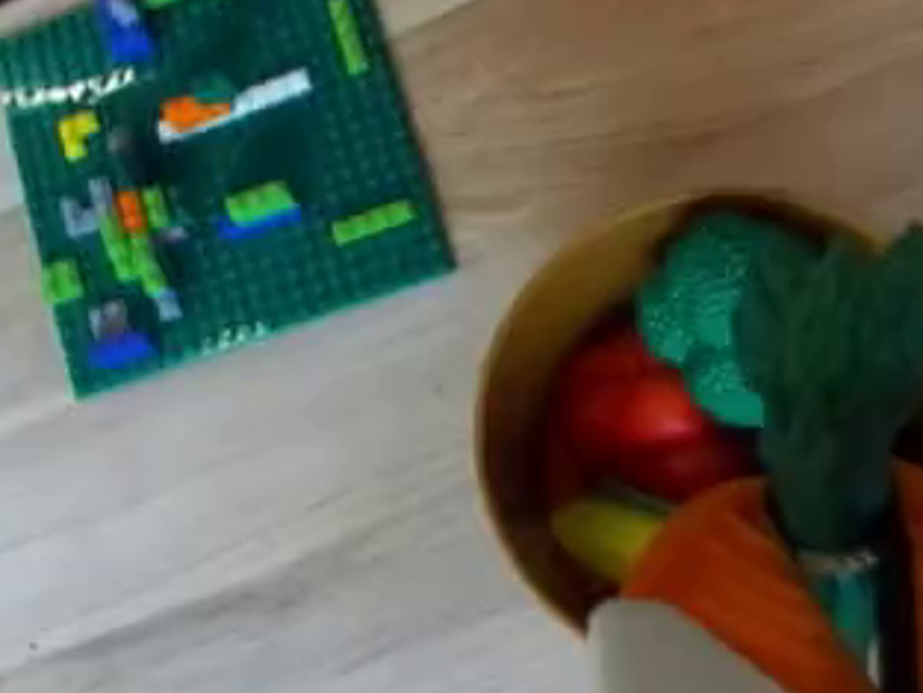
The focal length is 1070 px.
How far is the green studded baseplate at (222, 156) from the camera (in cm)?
45.9
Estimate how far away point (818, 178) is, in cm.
40.9
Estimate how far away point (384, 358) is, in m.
0.424
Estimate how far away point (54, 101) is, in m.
0.462
